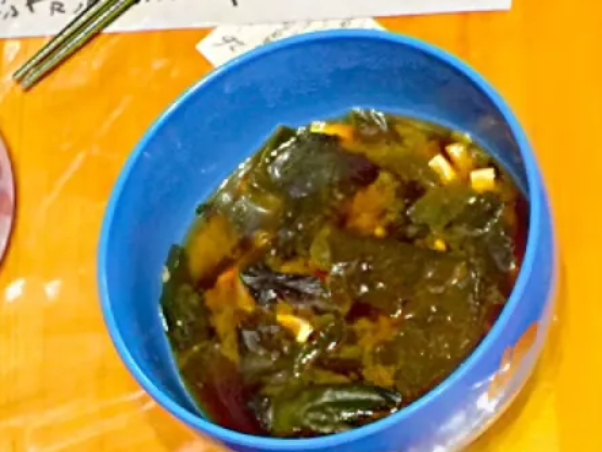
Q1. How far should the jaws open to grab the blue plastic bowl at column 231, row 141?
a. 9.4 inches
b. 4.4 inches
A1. b.

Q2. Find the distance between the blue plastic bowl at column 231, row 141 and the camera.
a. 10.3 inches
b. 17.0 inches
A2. b.

